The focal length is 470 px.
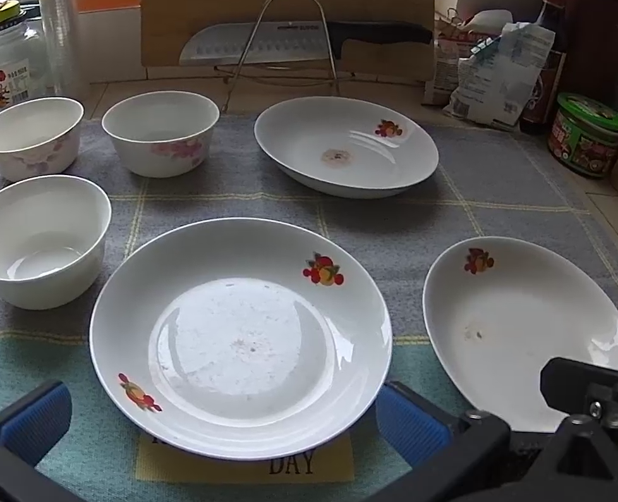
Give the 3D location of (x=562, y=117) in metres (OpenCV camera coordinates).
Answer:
(0.337, -0.173, 0.533)

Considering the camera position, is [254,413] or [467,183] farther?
[467,183]

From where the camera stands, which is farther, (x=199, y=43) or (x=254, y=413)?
(x=199, y=43)

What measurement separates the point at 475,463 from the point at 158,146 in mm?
353

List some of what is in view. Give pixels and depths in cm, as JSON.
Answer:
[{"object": "near-centre plate", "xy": [241, 332], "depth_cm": 29.6}, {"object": "checked towel", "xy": [514, 190], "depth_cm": 47.9}]

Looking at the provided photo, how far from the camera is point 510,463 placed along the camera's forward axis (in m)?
0.087

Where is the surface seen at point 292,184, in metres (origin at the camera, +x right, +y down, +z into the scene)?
(-0.015, -0.060, 0.429)

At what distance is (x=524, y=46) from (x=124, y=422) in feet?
1.954

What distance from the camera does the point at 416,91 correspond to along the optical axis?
643mm

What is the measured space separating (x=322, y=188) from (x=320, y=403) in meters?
0.195

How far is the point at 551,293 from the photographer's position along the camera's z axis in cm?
35.0

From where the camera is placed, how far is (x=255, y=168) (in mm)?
441

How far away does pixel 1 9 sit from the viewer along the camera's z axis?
0.410 m

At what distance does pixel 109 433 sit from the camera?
234 mm

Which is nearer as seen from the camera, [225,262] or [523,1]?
[225,262]

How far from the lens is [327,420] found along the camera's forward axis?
24.4 cm

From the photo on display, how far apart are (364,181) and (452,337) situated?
0.183 metres

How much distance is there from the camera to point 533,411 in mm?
276
